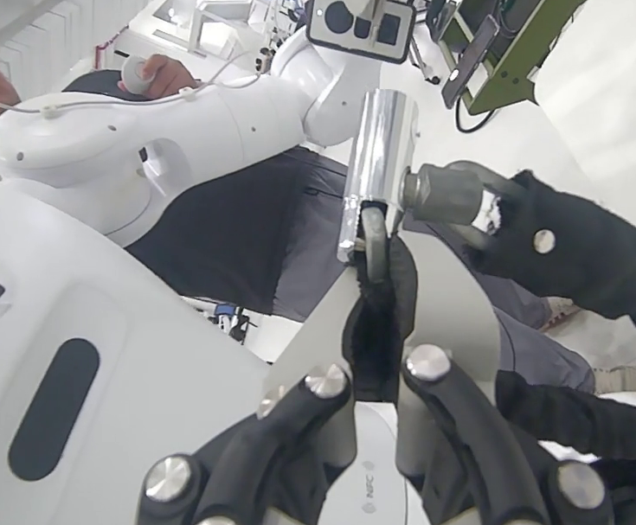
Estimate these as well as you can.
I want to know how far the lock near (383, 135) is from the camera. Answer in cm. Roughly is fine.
12 cm.
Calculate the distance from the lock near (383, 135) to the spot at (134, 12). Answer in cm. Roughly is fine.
722 cm.
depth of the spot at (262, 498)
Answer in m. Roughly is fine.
0.06 m.
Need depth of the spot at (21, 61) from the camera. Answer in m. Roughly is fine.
4.61 m.
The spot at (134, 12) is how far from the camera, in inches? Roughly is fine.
235 in.
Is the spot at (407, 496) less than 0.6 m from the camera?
Yes.
